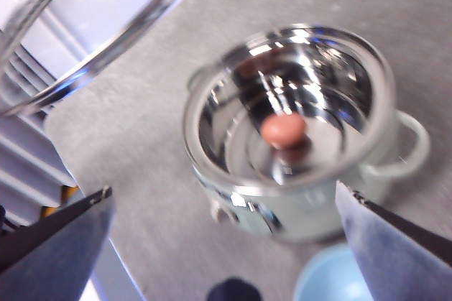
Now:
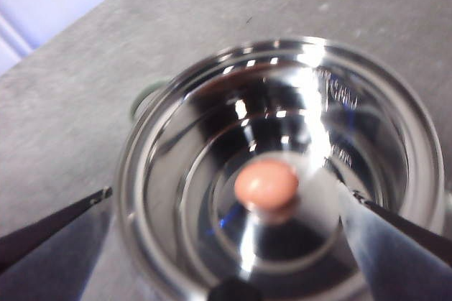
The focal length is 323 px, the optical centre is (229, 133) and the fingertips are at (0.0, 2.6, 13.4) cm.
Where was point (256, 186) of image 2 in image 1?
[276, 129]
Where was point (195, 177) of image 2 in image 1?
[238, 133]
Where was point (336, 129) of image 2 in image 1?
[335, 92]
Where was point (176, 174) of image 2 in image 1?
[224, 130]
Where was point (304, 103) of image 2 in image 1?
[309, 75]
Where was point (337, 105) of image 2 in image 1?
[332, 73]
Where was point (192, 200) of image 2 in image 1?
[236, 148]
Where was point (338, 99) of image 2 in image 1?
[332, 68]
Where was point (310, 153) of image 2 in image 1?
[316, 110]
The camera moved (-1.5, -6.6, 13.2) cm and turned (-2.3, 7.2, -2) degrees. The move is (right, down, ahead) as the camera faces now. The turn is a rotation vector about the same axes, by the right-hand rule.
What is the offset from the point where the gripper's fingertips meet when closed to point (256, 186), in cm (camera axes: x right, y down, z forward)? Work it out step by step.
Same point in image 1: (276, 129)
Lens distortion: small
With the camera's turn undone = (276, 129) rotated by (2.3, -7.2, 2) degrees = (235, 117)
Parallax in y = 117 − 186 = -69 px
Pixels from centre = 117 − 133 = -16 px
Depth = (focal length × move down − pixels from centre × move ahead) / parallax = (323 × (-6.6) − (-16) × 13.2) / (-69) = (-2131.8 − (-211.2)) / (-69) = -1920.6 / (-69) = 27.8 cm
Right of the camera = (x − centre x) × depth / focal length = (256 − 229) × 27.8 / 323 = 2.3 cm
Down from the camera = (y − centre y) × depth / focal length = (186 − 133) × 27.8 / 323 = 4.6 cm
Offset = (right, down, depth) − fingertips = (2.3, 4.6, 27.8) − (0.0, 2.6, 13.4) = (2.3, 2.0, 14.4) cm
Would the fingertips close on that exact spot? no
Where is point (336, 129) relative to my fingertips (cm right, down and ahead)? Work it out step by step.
Same point in image 1: (335, 92)
Lens distortion: small
With the camera's turn undone = (335, 92) rotated by (2.3, -7.2, 2) degrees = (294, 83)
Parallax in y = 83 − 129 = -46 px
Pixels from centre = 83 − 133 = -50 px
Depth = (focal length × move down − pixels from centre × move ahead) / parallax = (323 × (-6.6) − (-50) × 13.2) / (-46) = (-2131.8 − (-660)) / (-46) = -1471.8 / (-46) = 32.0 cm
Right of the camera = (x − centre x) × depth / focal length = (336 − 229) × 32.0 / 323 = 10.6 cm
Down from the camera = (y − centre y) × depth / focal length = (129 − 133) × 32.0 / 323 = -0.4 cm
Offset = (right, down, depth) − fingertips = (10.6, -0.4, 32.0) − (0.0, 2.6, 13.4) = (10.6, -3.0, 18.6) cm
Would the fingertips close on that exact spot? no
